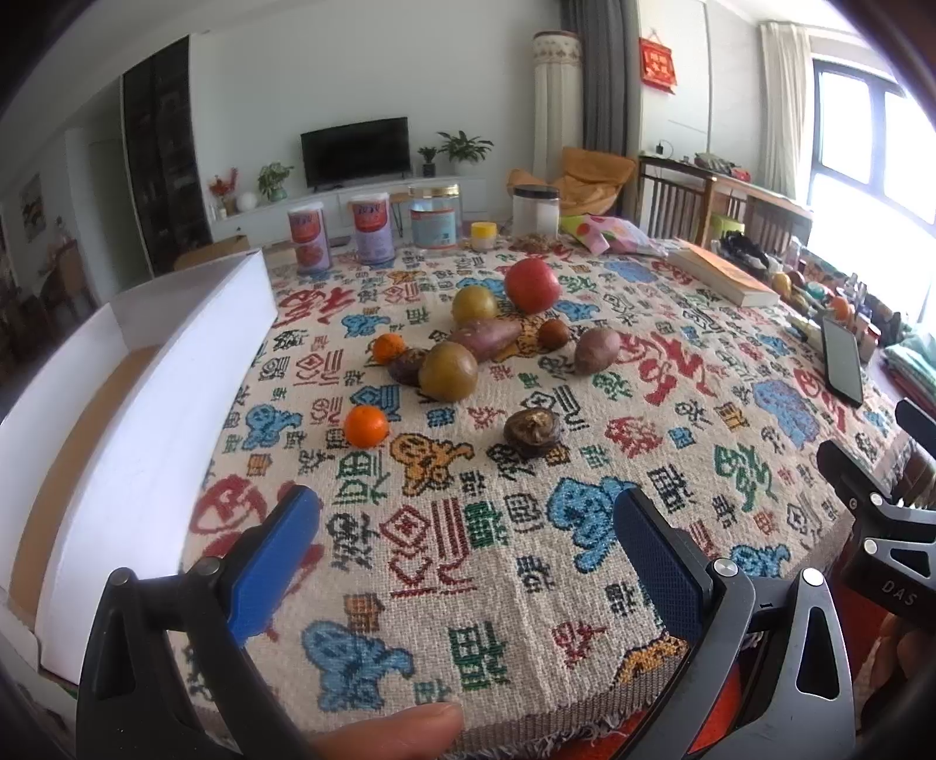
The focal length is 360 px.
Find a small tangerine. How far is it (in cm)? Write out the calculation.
Location: (366, 426)
Opposite edges: (366, 404), (366, 449)
Size in the image = 449 - 404 = 45 px
Real size ≈ 3.3 cm
Distance = focal length · real size / size in the image = 360 · 3.3 / 45 = 26.4 cm
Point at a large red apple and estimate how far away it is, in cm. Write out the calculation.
Location: (532, 285)
Opposite edges: (518, 262), (545, 310)
Size in the image = √((545 - 518)² + (310 - 262)²) = 55 px
Real size ≈ 6.4 cm
Distance = focal length · real size / size in the image = 360 · 6.4 / 55 = 41.9 cm
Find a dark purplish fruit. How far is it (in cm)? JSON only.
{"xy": [409, 366], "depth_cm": 31.4}
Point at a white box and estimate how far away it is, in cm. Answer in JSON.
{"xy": [175, 374], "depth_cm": 21.2}
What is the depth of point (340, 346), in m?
0.379
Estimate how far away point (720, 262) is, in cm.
53.8
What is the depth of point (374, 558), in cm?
19.5
